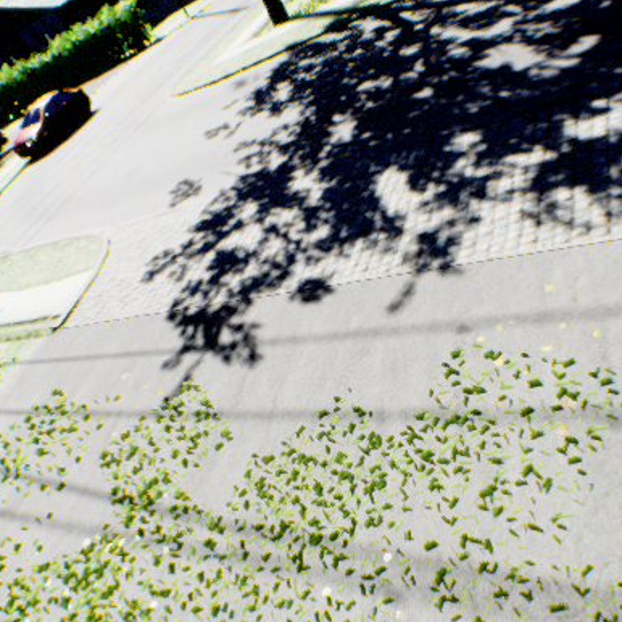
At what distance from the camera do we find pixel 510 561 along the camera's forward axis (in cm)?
337

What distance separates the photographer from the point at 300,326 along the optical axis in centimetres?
664

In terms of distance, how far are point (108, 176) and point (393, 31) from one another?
961cm

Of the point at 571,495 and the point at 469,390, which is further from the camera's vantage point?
the point at 469,390

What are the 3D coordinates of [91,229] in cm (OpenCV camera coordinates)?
(-560, -199, 1411)

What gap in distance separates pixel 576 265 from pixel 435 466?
101 inches

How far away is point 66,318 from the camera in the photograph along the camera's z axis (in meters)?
10.5

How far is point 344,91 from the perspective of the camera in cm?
1246

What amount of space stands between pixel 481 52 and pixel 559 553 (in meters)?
9.67

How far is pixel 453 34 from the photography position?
11.7 m

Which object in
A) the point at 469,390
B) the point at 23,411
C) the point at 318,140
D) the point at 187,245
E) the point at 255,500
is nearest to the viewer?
the point at 469,390

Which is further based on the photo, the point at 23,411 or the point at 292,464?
the point at 23,411

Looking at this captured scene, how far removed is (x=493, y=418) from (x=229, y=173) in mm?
9346

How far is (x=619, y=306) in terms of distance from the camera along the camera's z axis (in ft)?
14.7

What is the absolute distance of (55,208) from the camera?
1772cm

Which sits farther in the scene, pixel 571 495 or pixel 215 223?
pixel 215 223

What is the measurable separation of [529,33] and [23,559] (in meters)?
11.5

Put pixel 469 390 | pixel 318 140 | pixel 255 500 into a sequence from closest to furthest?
pixel 469 390
pixel 255 500
pixel 318 140

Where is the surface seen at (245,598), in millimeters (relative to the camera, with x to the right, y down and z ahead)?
(-545, 2444, 4166)

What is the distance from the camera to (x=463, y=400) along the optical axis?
4569 mm

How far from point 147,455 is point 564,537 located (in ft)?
15.5

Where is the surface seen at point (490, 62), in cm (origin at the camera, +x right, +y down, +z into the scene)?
(329, -444, 968)

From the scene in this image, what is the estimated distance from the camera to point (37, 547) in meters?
5.87
